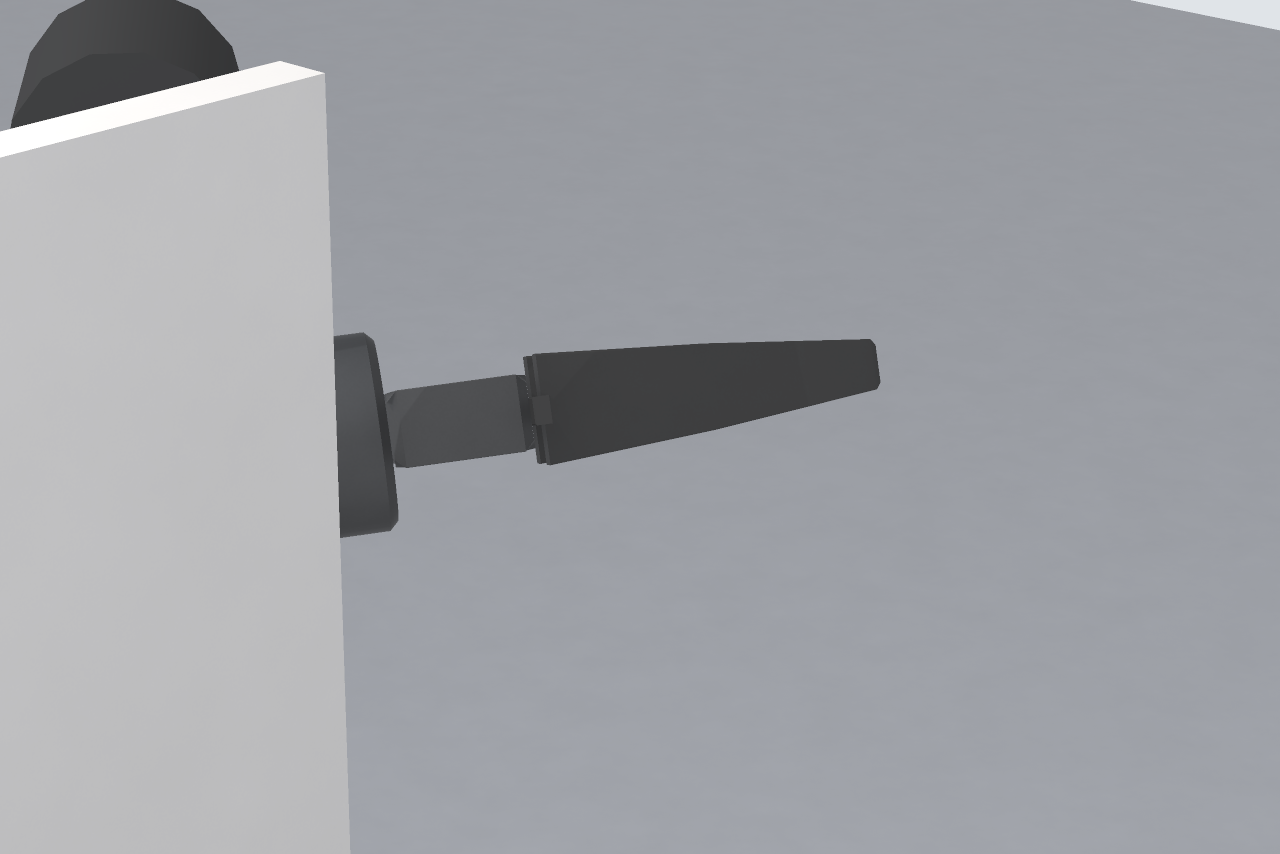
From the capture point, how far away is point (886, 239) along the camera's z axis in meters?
4.419

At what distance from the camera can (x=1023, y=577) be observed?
131.25 inches

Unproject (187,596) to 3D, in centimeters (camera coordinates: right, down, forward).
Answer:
(-13.6, 5.1, 90.7)

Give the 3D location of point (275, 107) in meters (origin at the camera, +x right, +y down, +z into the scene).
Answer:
(-0.107, -0.093, 0.882)

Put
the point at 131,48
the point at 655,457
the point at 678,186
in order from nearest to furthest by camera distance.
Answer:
the point at 131,48
the point at 655,457
the point at 678,186

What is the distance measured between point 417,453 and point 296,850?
13.4 centimetres

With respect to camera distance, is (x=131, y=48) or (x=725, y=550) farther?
(x=725, y=550)

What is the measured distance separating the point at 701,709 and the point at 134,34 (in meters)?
2.137

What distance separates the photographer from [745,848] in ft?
9.120

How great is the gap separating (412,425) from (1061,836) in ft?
6.328

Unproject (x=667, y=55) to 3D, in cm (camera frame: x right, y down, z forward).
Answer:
(4.9, -66.0, 536.4)

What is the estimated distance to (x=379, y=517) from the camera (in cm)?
100.2

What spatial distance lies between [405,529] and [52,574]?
2580 mm

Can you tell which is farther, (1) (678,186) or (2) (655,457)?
(1) (678,186)

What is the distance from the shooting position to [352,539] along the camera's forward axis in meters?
3.415

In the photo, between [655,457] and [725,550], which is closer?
[725,550]

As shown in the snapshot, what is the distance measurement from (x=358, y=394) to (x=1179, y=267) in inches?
135.47

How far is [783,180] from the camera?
468.2 centimetres

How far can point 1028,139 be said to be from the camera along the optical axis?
4.898m

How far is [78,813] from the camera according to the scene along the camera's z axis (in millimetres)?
897

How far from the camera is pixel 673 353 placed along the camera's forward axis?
3.312ft

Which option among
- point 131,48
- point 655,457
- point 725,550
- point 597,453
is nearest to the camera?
point 131,48

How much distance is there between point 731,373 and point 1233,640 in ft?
7.451
